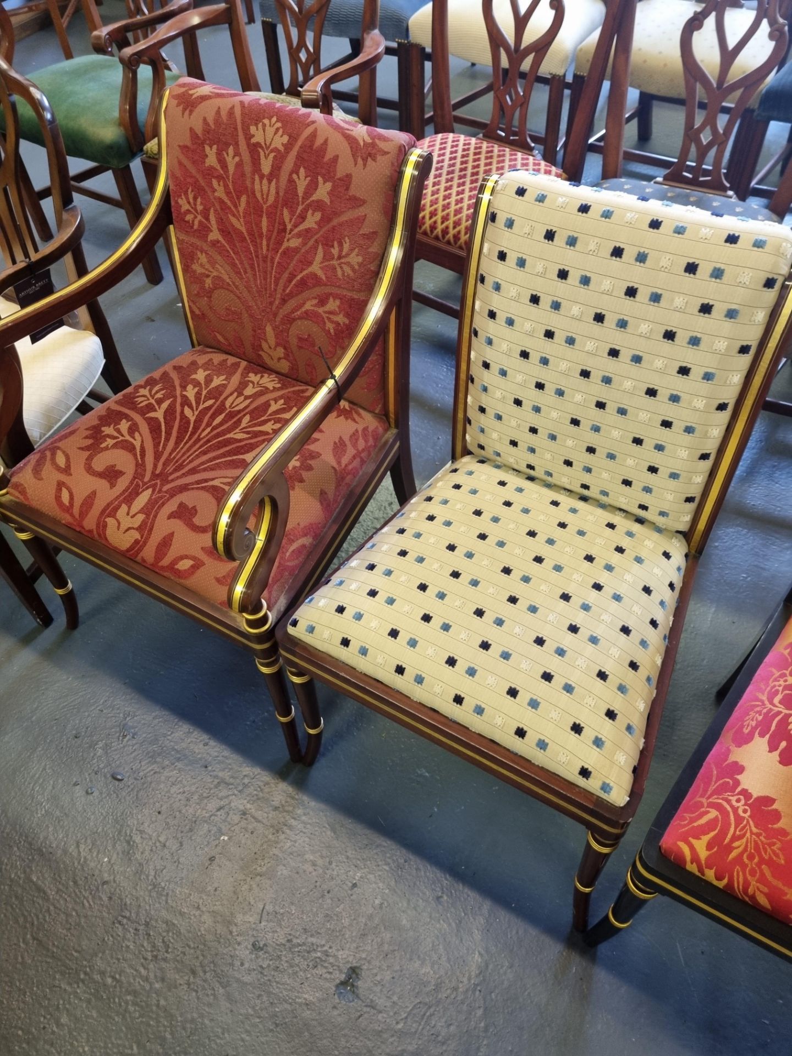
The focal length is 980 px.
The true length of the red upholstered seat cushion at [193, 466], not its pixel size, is 0.6 meters.
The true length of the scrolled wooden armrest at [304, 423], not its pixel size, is 0.7 meters.
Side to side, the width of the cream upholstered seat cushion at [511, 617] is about 0.5 meters.
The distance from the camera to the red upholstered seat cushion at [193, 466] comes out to 1.6 meters.
